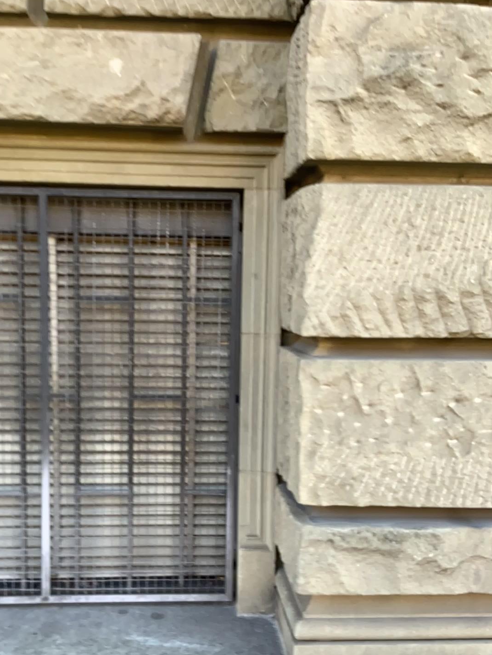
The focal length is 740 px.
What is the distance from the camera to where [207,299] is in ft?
8.95

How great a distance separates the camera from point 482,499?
88.2 inches

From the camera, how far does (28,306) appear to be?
8.80ft

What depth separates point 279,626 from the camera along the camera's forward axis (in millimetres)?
2479

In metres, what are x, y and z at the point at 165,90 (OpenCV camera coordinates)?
(-0.26, -0.76, 2.39)

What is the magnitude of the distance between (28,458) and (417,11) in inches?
78.6

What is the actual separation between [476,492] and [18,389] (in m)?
1.64

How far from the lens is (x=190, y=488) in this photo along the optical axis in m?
2.78

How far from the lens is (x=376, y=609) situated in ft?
7.47

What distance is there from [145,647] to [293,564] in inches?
22.2

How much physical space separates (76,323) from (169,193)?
59 cm

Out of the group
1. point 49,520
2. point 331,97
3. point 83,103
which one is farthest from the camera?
point 49,520

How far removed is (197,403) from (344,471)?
2.50 ft

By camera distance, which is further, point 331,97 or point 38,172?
point 38,172

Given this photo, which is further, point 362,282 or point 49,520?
point 49,520

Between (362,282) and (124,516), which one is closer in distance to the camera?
(362,282)

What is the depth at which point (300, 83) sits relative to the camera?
2177 millimetres

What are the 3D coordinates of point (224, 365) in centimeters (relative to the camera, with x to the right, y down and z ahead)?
(-8, 14, 274)

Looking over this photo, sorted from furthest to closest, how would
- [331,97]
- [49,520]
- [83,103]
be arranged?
[49,520], [83,103], [331,97]

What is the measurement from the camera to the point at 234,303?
271 centimetres

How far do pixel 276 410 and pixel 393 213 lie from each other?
0.83m

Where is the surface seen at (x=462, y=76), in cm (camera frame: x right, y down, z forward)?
(62, -72, 216)

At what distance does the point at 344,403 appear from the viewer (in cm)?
218
